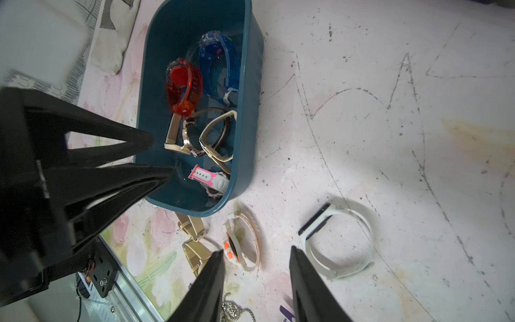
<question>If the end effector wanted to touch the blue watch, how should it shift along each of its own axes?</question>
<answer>left: 5.2 centimeters / up: 10.5 centimeters / forward: 21.2 centimeters</answer>
